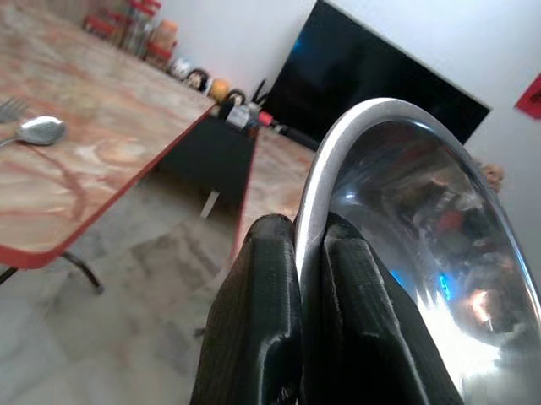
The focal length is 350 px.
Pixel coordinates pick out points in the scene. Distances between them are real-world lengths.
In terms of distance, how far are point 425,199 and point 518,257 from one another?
0.180 feet

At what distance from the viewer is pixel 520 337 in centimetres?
16.6

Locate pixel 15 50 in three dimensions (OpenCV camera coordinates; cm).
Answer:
(-43.9, -26.1, 58.3)

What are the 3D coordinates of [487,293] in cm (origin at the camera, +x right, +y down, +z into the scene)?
(10.9, 4.6, 17.5)

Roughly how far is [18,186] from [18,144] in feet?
0.266

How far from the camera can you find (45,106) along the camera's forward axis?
46.0 centimetres

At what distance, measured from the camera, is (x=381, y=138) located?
0.135 m

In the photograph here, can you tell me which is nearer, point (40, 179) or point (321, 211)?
point (321, 211)

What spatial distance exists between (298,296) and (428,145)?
119mm

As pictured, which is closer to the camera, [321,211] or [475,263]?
[321,211]

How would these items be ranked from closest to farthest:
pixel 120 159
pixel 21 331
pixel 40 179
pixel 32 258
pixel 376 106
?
pixel 376 106, pixel 32 258, pixel 40 179, pixel 120 159, pixel 21 331

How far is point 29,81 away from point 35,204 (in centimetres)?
30.8

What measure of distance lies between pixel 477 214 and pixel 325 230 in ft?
0.418

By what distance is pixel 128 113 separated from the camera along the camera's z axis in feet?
1.953

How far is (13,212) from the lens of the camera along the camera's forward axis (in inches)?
11.04

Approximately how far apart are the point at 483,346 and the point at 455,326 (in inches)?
0.61

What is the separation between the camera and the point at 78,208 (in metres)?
0.325

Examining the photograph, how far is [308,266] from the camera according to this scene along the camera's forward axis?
77 millimetres

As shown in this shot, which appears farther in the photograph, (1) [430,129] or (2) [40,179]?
(2) [40,179]

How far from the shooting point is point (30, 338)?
913 millimetres

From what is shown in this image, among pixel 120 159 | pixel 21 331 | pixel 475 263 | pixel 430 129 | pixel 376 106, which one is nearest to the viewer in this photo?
pixel 376 106

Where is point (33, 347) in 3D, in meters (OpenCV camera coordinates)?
(-0.630, 0.378, 0.899)

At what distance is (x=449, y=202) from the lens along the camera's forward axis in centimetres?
17.4
